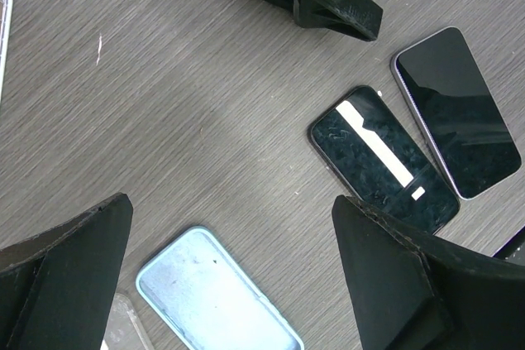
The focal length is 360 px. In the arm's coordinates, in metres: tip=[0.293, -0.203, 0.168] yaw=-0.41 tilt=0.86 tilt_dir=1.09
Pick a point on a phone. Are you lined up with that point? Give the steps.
Phone: at (441, 80)
Spot straight below the gripper: (223, 177)
Error right in the image ≈ 0.191 m
Error up in the image ≈ 0.085 m
Image right, in the arm's axes = (cos(yaw), sin(yaw)) = (cos(-0.41), sin(-0.41)) = (0.917, -0.399)
Image up, in the arm's axes = (-sin(yaw), cos(yaw)) = (0.399, 0.917)
Move = error right × image right + error up × image up = 0.191 × (0.917, -0.399) + 0.085 × (0.399, 0.917) = (0.209, 0.002) m
Target = tip + move = (0.293, -0.203) + (0.209, 0.002) = (0.502, -0.201) m
Distance to move = √(0.209² + 0.002²) = 0.209 m
Lined up (within 0.02 m)? 0.209 ≥ 0.02, so no
